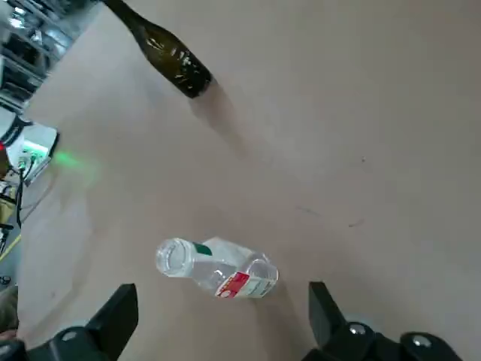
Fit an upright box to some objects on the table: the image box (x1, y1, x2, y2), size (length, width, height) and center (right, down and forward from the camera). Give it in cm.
1. clear plastic bottle: [156, 238, 279, 298], [5.5, 5.1, 19.9], [-0.8, 11.1, 36.9] cm

